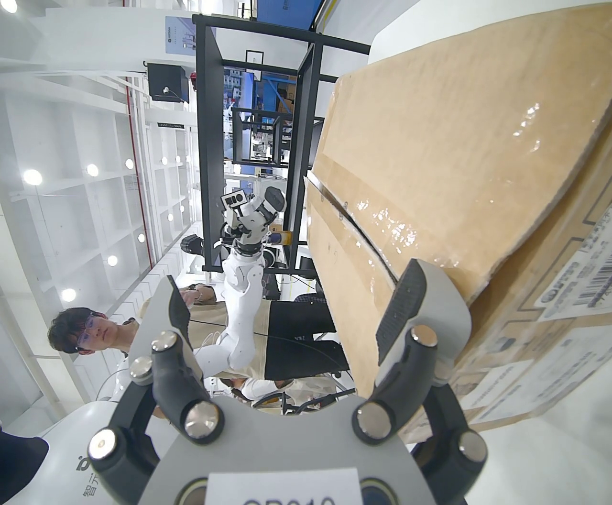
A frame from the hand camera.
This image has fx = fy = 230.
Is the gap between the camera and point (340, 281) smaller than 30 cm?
Yes
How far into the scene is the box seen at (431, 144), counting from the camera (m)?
0.10 m
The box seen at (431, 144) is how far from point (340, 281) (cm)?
14 cm
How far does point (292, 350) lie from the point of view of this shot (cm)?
91 cm
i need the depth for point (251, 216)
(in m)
0.49 m
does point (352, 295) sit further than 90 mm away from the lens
Yes
